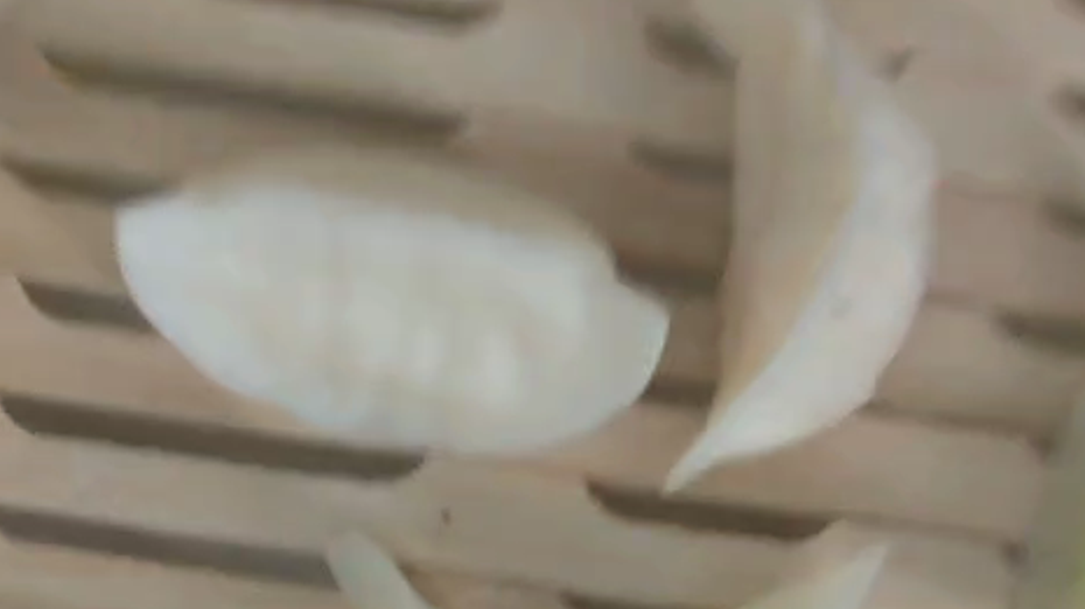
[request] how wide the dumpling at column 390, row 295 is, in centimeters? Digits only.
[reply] 3.4
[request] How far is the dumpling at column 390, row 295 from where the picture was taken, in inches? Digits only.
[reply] 9.3
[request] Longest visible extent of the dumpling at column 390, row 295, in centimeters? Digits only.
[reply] 6.2
